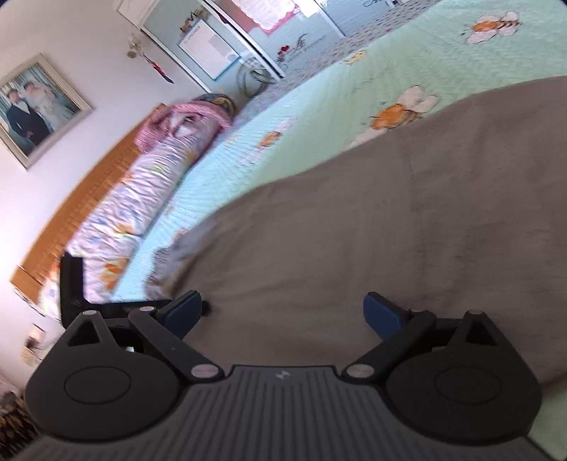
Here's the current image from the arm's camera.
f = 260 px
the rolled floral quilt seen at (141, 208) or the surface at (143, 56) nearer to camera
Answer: The rolled floral quilt seen at (141, 208)
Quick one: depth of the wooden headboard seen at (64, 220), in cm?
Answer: Roughly 112.8 centimeters
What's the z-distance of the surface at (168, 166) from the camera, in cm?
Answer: Roughly 120.7 centimeters
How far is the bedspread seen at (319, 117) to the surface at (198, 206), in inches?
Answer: Roughly 15.3 inches
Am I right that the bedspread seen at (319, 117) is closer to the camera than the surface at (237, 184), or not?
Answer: Yes
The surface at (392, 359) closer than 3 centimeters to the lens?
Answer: No
